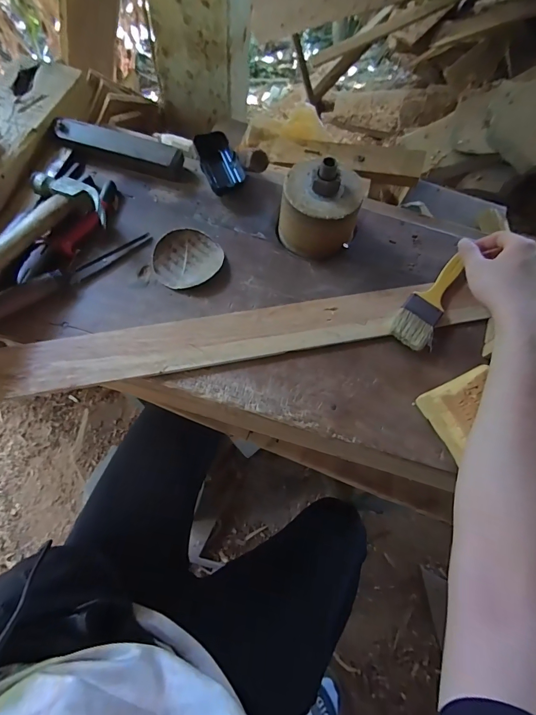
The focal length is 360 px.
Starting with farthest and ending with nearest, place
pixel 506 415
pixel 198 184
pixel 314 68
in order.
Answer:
pixel 314 68 > pixel 198 184 > pixel 506 415

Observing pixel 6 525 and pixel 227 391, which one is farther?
pixel 6 525

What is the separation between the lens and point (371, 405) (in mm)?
422

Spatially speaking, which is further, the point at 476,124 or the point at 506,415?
the point at 476,124

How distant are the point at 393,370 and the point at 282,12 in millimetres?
1962

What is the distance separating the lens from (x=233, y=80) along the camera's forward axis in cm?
68.9

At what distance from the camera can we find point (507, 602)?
27.4 centimetres

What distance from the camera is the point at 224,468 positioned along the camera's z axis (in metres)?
1.087

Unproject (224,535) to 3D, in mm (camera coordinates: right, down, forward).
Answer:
(-124, 506, 1034)

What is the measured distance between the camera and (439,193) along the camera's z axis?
0.702 metres

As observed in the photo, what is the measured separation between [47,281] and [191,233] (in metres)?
0.186

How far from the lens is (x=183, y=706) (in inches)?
13.75

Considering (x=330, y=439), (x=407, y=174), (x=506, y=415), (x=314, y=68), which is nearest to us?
(x=506, y=415)

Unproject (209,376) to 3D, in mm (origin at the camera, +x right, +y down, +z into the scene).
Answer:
(-68, 22, 426)

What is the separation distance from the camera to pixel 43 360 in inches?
16.10

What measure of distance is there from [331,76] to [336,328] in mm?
2203

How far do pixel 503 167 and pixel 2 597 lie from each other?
1.810 metres

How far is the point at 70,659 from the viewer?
0.378 metres

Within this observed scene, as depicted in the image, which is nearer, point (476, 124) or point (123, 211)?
point (123, 211)

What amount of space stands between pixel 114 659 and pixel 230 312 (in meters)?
0.395

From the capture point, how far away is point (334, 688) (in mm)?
875

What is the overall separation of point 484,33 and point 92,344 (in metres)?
2.311

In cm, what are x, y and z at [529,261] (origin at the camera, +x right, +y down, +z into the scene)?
(28.7, -10.5, 40.0)
